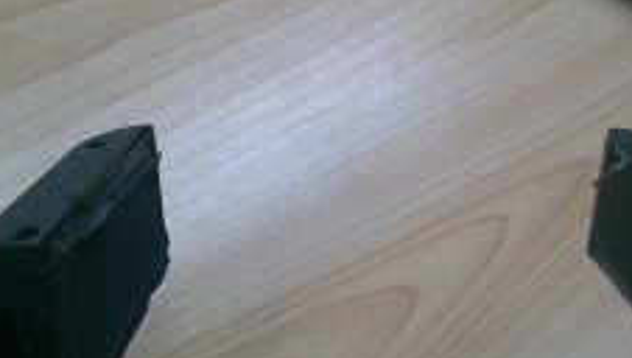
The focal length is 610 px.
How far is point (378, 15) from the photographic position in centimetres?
19.5

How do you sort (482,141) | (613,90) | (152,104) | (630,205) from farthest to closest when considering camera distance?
(613,90) → (482,141) → (152,104) → (630,205)

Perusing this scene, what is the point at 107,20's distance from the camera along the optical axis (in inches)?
6.58

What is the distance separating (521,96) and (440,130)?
1.42 inches

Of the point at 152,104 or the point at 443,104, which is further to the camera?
the point at 443,104

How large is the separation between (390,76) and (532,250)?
0.068m

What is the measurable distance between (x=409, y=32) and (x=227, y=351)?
0.114 meters

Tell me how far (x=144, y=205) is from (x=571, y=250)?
0.137m

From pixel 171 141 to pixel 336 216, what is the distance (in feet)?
0.157

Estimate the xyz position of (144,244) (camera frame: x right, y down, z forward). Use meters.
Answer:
(-0.028, 0.011, 0.100)

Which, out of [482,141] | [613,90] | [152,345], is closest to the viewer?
[152,345]

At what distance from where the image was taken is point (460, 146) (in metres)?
0.185

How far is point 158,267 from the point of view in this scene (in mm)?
108

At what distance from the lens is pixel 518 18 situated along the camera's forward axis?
0.213 meters

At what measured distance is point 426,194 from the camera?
6.93 inches

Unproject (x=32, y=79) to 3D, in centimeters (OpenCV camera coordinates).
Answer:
(-7.1, -2.5, 15.5)

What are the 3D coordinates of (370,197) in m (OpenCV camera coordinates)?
(0.016, 0.005, 0.171)

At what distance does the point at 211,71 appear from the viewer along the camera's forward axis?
17.1cm

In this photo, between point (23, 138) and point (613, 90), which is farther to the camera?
point (613, 90)

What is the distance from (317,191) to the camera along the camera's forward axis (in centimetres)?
16.6

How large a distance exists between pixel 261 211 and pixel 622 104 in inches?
5.49

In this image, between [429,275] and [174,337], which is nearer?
[174,337]

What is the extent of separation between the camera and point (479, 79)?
0.198 m
